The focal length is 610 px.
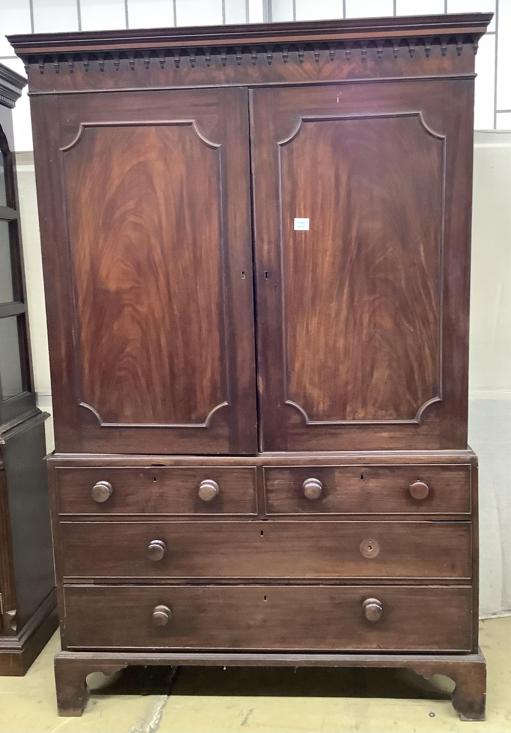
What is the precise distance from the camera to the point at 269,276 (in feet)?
5.62

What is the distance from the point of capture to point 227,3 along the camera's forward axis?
7.38 feet

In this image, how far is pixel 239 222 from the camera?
1694mm

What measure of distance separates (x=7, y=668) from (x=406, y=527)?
1455mm

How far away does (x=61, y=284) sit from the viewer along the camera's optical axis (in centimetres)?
176

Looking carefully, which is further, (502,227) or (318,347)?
(502,227)

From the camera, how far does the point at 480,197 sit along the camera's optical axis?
2.20 meters

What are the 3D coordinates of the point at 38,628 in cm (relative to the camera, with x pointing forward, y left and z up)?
(221, 79, -96)

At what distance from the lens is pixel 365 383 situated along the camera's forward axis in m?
1.75

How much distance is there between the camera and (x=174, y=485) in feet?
5.95

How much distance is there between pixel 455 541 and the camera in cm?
177

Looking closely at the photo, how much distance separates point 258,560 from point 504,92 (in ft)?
6.12

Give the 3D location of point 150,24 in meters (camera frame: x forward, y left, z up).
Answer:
(2.29, 0.40, 1.29)

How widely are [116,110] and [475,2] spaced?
1425 mm

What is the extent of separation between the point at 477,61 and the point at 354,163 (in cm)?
99

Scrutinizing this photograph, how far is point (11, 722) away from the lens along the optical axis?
186 centimetres

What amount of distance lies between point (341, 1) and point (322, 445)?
5.41 feet

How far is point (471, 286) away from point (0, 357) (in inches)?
68.3

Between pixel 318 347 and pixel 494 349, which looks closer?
pixel 318 347

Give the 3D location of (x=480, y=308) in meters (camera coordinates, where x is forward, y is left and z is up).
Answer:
(2.28, -0.84, 0.22)

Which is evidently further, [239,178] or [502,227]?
[502,227]
